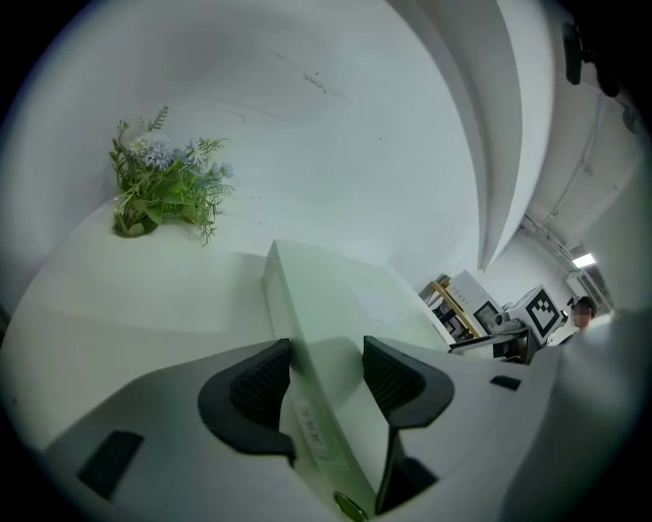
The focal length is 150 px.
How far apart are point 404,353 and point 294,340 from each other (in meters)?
0.077

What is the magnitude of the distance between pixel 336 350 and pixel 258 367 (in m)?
0.059

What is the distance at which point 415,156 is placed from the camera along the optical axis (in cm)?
33.2

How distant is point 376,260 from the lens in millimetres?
541

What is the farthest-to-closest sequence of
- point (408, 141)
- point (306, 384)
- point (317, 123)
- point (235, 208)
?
point (408, 141) > point (235, 208) > point (317, 123) > point (306, 384)

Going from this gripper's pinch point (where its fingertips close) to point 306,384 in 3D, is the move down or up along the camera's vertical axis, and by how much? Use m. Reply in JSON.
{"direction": "down", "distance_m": 0.037}

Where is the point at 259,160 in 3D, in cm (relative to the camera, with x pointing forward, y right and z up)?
(22.6, -11.5, 17.7)

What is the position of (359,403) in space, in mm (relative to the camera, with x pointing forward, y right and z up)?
(84, 24, -99)

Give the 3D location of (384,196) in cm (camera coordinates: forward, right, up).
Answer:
(38.6, 16.2, 18.1)

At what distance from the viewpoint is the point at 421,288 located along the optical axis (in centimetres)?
114.7

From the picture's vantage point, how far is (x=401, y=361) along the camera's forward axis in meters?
0.070

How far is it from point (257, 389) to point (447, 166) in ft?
2.269

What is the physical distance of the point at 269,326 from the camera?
15.7cm

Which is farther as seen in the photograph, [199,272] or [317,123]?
[317,123]

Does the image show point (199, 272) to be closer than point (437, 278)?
Yes

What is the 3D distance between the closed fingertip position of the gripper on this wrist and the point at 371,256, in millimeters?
465

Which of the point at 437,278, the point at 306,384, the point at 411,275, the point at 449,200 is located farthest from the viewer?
the point at 437,278

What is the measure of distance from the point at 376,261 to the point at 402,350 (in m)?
0.470

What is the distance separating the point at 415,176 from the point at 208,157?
1.610 feet

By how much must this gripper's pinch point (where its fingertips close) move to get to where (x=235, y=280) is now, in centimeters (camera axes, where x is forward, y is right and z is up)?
(6.6, -12.0, 3.0)

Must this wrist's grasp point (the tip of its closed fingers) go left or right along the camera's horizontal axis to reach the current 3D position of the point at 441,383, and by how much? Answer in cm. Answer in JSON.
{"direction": "right", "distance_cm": 4.2}

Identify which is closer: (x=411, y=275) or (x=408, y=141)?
(x=408, y=141)

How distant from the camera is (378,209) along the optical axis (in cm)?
41.1

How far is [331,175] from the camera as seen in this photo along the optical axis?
0.298 m

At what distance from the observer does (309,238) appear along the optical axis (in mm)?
376

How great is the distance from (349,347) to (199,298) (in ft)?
0.510

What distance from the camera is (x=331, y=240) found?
0.419 metres
